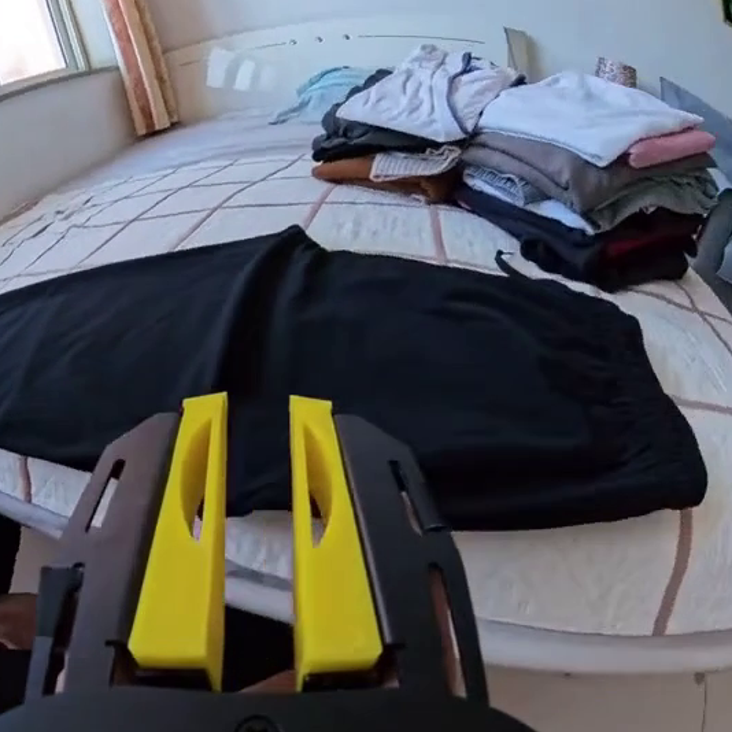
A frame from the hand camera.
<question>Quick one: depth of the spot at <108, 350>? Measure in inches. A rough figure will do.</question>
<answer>Relative to the camera, the spot at <108, 350> sits at a depth of 16 inches.</answer>
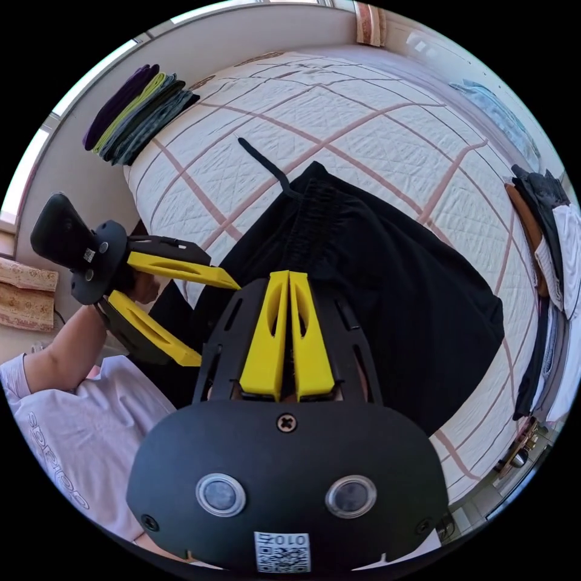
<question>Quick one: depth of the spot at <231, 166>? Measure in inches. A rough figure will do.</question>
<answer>Relative to the camera, the spot at <231, 166> sits at a depth of 10 inches.</answer>
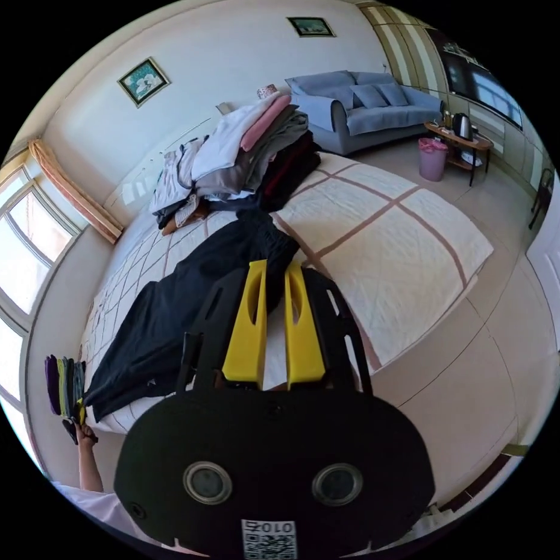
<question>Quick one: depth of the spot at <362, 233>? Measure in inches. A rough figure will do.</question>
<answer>Relative to the camera, the spot at <362, 233> sits at a depth of 13 inches.</answer>
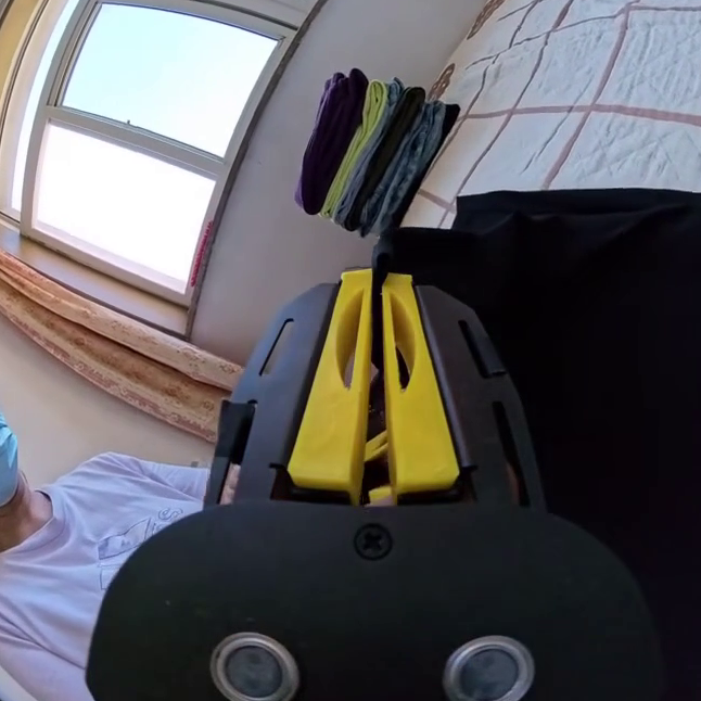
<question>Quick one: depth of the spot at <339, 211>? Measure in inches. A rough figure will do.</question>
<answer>Relative to the camera, the spot at <339, 211> sits at a depth of 31 inches.</answer>
